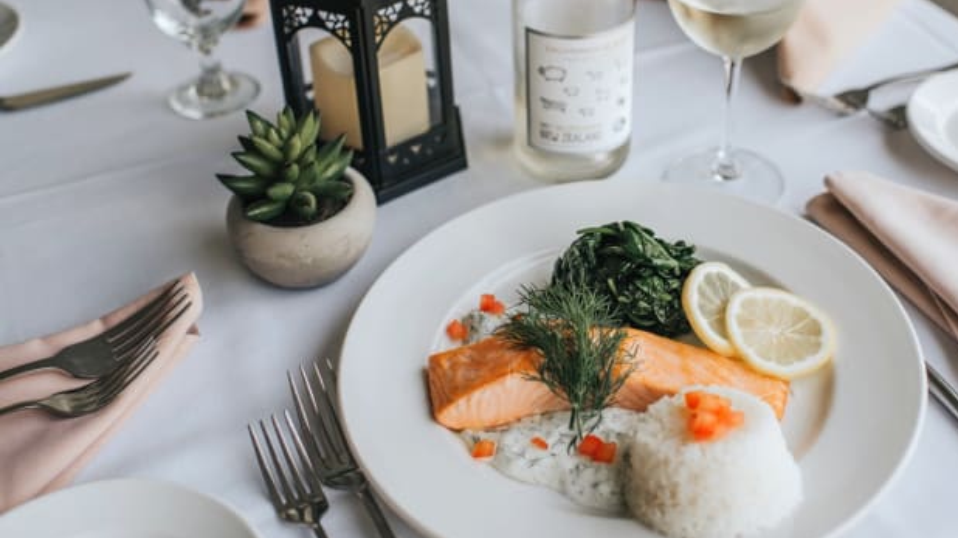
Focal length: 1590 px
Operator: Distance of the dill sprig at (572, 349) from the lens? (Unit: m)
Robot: Its depth is about 0.742 meters.
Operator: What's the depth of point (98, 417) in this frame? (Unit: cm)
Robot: That's 74.6 centimeters.
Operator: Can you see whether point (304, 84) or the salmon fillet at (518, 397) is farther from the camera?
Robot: I think point (304, 84).
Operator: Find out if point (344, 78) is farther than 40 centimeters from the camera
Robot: Yes
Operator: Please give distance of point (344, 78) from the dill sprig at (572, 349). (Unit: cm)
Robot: Straight line: 22.9 centimeters.
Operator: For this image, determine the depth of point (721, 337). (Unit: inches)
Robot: Roughly 30.4 inches from the viewpoint.
